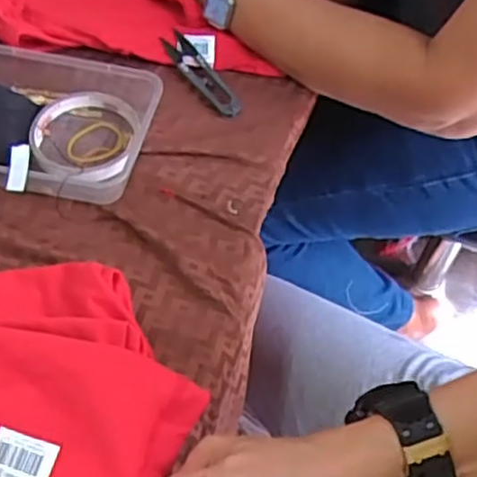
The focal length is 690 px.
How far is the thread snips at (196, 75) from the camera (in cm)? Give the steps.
Edges: (167, 41), (231, 118)
Real size ~ 8.5 cm
Size in pixels = sqrt((231 - 167)**2 + (118 - 41)**2) = 100 px
Distance from the camera = focal length * real size / size in pixels = 690 * 8.5 / 100 = 58.6 cm
